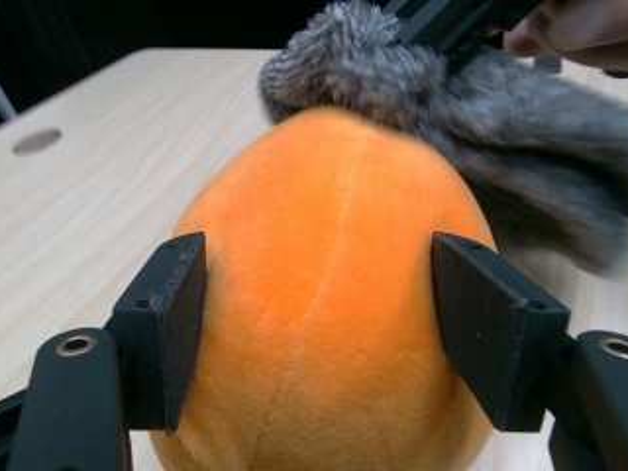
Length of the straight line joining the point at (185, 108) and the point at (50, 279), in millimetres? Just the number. 229
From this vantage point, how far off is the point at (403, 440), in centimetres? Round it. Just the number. 8
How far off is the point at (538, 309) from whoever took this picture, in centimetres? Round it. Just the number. 7
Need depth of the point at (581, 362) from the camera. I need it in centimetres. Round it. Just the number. 7
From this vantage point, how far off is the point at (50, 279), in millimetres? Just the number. 252
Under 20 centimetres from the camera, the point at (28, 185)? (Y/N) N
